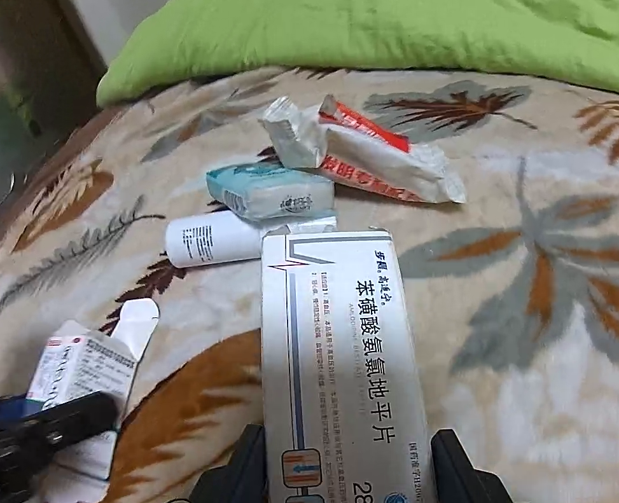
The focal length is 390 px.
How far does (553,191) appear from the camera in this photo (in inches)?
7.94

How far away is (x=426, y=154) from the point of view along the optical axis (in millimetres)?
221

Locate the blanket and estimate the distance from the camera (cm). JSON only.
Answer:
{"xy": [609, 404], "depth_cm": 11.0}

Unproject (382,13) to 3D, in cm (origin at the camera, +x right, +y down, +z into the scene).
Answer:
(7.1, -27.3, 37.5)

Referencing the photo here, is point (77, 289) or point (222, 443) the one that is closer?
point (222, 443)

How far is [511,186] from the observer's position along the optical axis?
21.2 cm

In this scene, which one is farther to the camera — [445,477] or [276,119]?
[276,119]

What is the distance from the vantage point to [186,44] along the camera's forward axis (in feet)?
1.613

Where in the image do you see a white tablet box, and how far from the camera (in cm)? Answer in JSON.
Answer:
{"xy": [345, 385], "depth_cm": 11.2}

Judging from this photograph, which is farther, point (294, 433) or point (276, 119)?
point (276, 119)

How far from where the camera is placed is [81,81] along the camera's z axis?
0.911m

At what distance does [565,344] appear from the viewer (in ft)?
0.446

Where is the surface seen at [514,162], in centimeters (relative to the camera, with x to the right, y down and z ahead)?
(13.1, -6.5, 22.8)

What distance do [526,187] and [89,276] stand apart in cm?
30.9

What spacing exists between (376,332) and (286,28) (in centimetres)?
43.8

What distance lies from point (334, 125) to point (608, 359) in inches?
6.91

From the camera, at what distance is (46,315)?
0.258m

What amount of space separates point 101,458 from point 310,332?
12.4cm

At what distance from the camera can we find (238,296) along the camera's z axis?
209mm
